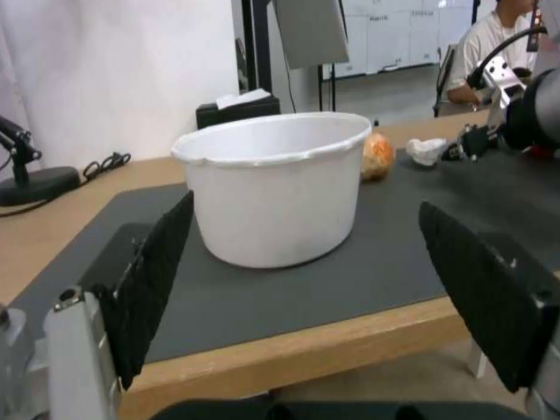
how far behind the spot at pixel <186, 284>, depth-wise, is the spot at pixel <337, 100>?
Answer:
271.0 centimeters
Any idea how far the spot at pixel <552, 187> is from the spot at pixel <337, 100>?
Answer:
274.4 centimeters
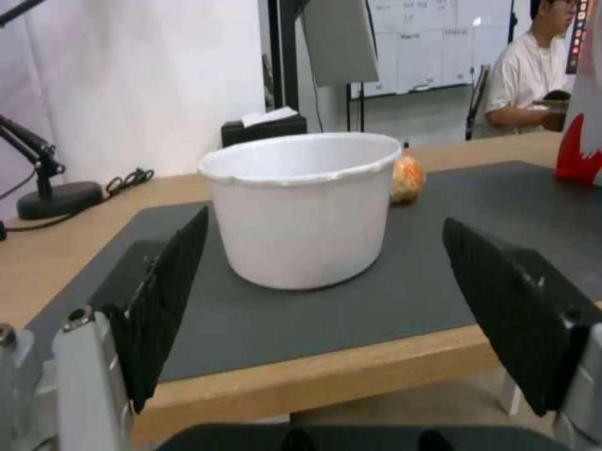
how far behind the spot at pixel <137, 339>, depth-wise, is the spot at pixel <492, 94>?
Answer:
182.2 centimeters
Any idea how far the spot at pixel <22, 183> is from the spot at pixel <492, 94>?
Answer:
227.4 centimeters
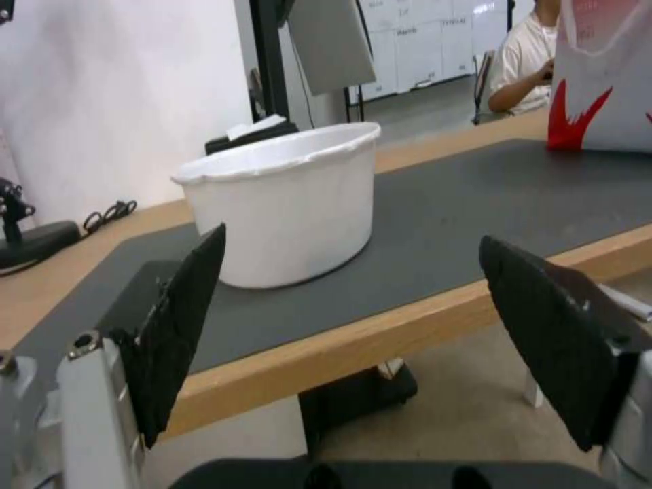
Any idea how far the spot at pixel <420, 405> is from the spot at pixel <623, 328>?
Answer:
128.1 centimeters
